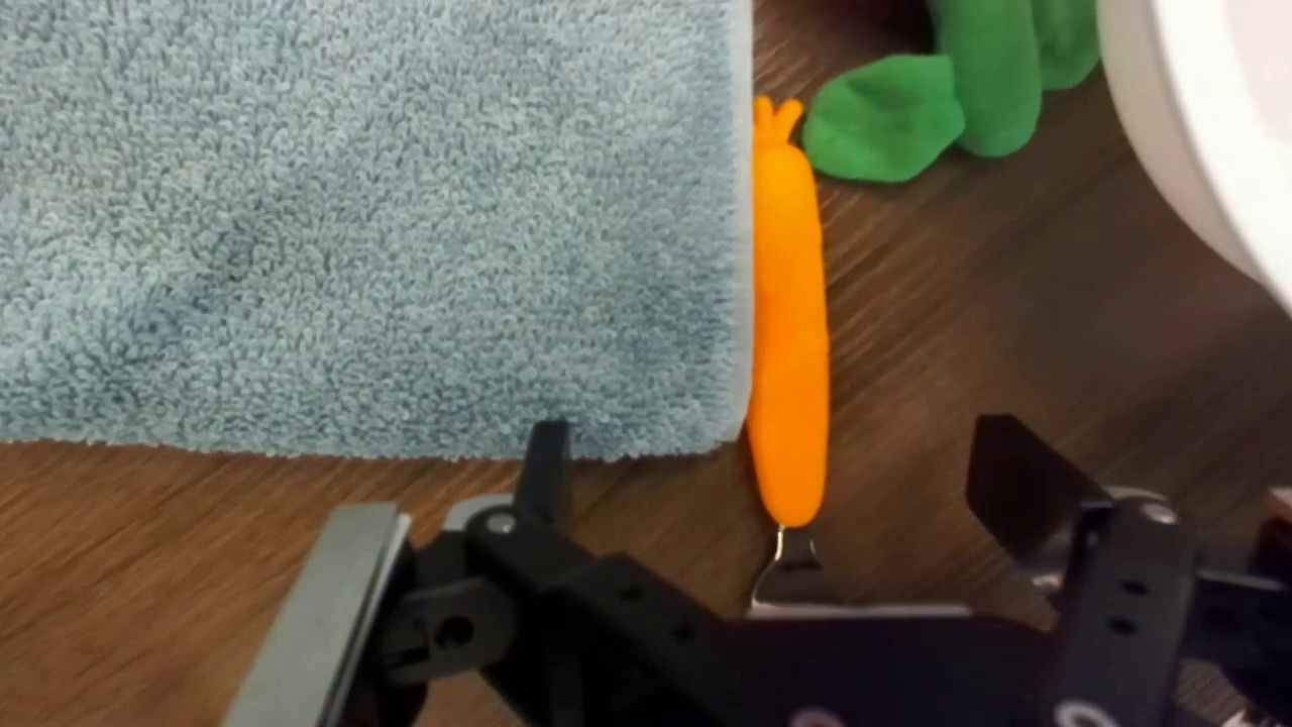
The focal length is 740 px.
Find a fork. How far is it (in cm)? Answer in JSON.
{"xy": [789, 332], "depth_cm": 17.6}
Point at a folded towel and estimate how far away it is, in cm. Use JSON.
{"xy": [403, 222], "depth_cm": 15.7}
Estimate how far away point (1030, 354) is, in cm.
19.1
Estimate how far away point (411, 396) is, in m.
0.160
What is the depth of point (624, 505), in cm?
18.7
